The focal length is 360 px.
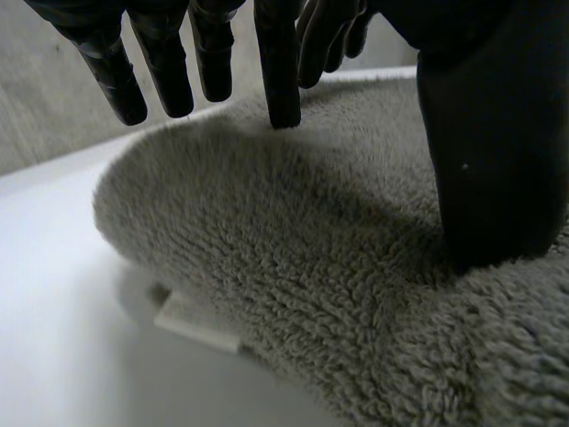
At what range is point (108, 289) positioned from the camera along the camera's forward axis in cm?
23.1

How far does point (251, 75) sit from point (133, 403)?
0.738 meters

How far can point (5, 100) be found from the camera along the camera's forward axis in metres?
0.516

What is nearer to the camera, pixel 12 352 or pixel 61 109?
pixel 12 352

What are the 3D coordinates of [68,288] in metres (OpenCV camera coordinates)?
(-0.142, 0.050, 0.235)

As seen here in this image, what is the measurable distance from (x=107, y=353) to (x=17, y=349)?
0.175ft

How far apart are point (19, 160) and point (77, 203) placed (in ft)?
0.937

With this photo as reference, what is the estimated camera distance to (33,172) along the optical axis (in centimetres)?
51.4

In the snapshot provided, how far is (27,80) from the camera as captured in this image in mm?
527

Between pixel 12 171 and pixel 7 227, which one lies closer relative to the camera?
pixel 7 227

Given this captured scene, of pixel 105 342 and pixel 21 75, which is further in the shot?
pixel 21 75

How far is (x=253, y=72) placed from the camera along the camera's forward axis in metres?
0.790

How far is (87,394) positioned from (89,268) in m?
0.105

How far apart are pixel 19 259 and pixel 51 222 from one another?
0.054m

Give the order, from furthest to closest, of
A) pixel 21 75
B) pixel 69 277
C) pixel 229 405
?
1. pixel 21 75
2. pixel 69 277
3. pixel 229 405

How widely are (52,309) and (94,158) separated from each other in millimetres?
366

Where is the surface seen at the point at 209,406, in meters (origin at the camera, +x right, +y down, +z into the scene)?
(-0.033, 0.086, 0.160)

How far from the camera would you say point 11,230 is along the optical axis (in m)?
0.314

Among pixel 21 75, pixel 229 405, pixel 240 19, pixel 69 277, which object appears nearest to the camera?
pixel 229 405

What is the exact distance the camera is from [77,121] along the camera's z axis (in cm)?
58.3

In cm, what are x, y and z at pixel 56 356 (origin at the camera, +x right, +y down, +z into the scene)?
(-12.1, 7.6, 18.9)

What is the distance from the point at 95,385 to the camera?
17.3 cm

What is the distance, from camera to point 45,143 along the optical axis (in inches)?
22.04
